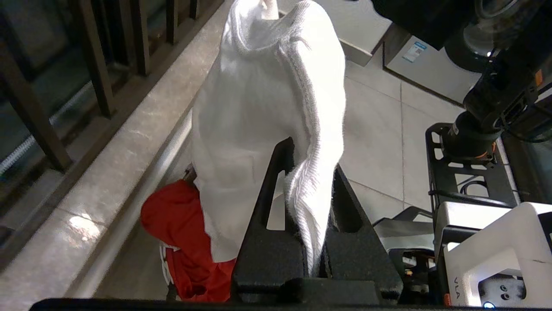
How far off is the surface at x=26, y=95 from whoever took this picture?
12.6 in

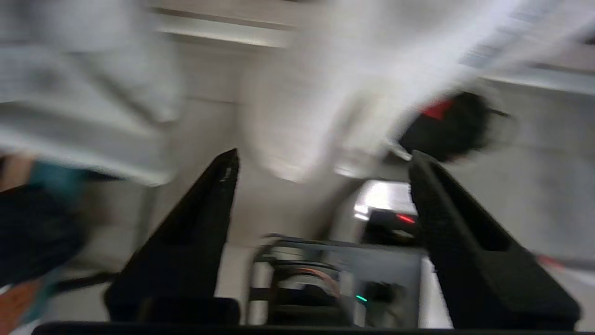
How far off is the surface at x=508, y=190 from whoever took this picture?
49.1 in

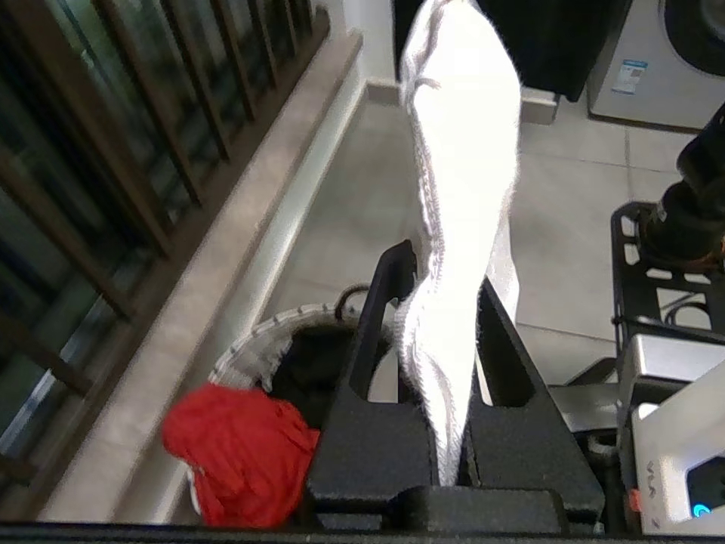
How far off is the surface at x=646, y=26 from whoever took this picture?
47.8 in

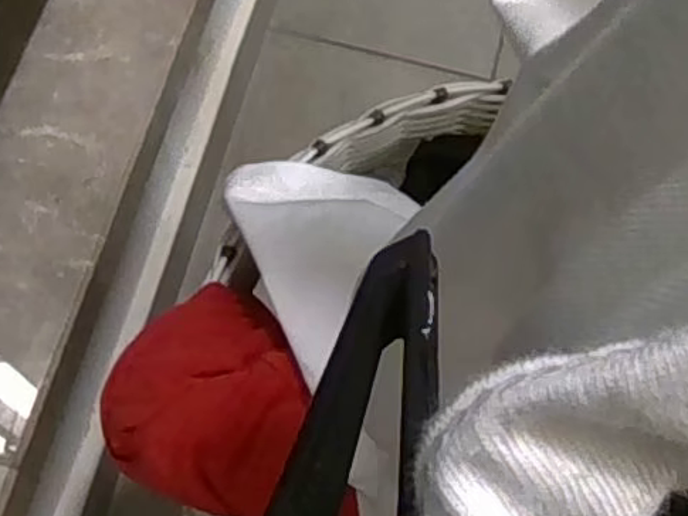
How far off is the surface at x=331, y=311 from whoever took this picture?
16.6 in

